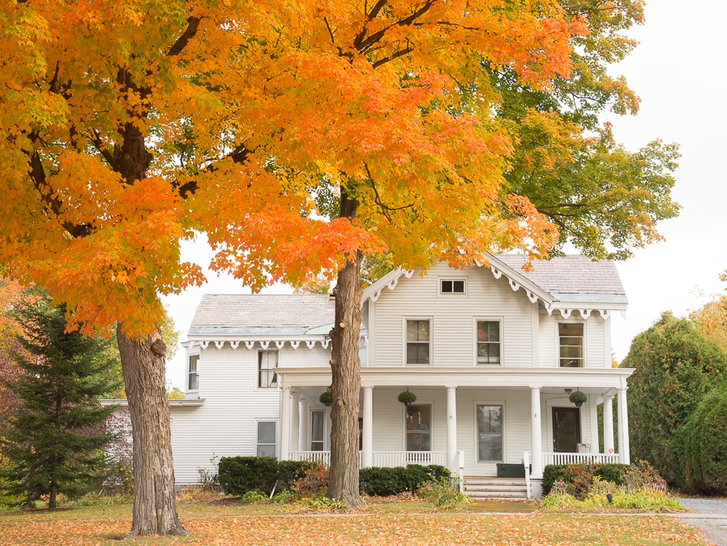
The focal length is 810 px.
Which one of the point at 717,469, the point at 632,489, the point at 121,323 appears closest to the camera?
the point at 121,323

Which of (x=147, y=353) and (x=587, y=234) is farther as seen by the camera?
(x=587, y=234)

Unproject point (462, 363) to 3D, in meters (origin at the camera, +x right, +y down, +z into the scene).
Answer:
(3.17, 2.89, 26.09)

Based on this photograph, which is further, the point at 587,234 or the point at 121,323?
the point at 587,234

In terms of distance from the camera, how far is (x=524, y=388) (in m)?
26.5

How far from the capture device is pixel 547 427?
2664 cm

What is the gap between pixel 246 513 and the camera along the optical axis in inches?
739

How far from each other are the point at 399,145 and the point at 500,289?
15040mm

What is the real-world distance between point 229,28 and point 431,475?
14.5m

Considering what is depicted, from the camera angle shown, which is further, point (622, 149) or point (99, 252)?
point (622, 149)

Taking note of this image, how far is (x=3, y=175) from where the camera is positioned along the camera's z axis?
434 inches

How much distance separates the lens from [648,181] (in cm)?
2224

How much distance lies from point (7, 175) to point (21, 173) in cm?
18

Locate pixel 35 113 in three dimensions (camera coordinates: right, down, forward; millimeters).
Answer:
(-4090, -1979, 10067)

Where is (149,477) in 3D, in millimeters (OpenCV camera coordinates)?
(-3465, 3307, 13106)

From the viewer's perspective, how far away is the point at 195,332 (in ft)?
101

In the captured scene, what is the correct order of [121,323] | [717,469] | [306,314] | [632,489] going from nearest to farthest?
[121,323] → [632,489] → [717,469] → [306,314]

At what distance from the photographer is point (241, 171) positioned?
13.1m

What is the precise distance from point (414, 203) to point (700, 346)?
55.1ft

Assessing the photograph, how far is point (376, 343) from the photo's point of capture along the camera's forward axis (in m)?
26.3

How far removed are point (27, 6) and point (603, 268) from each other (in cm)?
2162

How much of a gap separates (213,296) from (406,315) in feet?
31.9

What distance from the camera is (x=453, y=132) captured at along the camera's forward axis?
13363 mm
